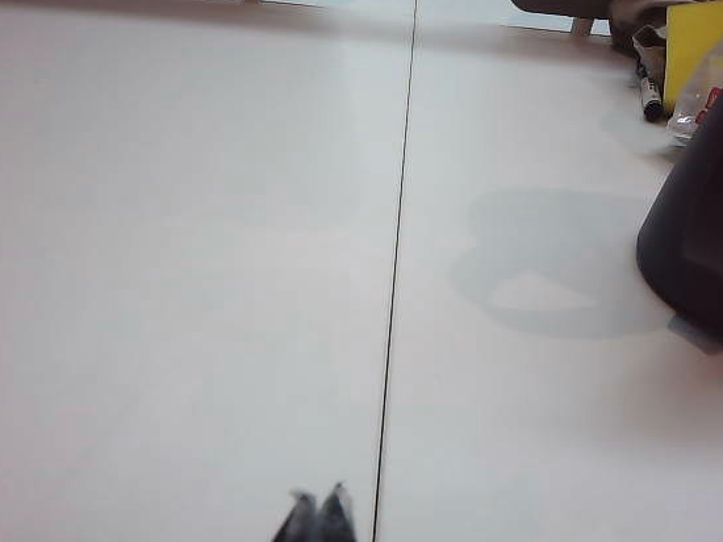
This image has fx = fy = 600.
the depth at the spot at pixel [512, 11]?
78.3 centimeters
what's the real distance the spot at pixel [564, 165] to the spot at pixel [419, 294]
20.1 centimeters
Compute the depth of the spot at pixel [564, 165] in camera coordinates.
44.7 centimeters
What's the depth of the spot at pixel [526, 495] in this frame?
22.7 centimeters
